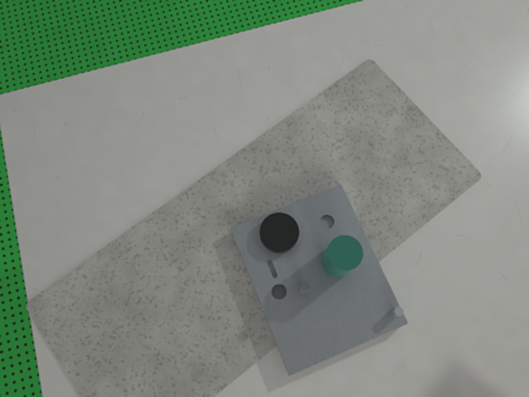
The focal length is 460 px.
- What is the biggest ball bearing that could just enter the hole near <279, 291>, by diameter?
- approx. 20 mm
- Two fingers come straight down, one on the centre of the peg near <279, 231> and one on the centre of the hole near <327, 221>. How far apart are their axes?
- approx. 67 mm
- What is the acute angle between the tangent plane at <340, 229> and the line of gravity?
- approx. 90°
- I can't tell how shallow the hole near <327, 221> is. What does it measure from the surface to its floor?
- approx. 6 mm
